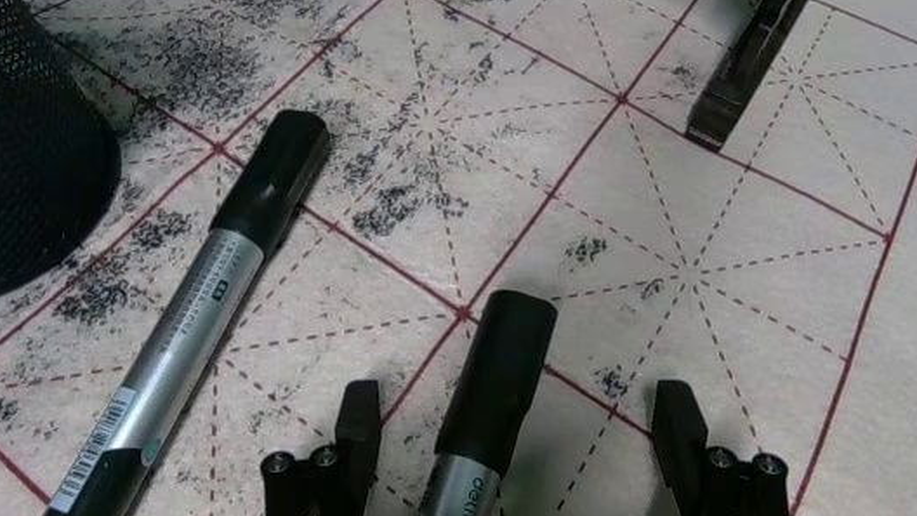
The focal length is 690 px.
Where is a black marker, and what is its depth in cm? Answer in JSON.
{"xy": [85, 511], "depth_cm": 15.2}
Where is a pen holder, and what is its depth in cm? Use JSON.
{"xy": [25, 152], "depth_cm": 17.6}
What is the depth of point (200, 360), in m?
0.18
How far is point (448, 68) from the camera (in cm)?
24.7
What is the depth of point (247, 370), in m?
0.18
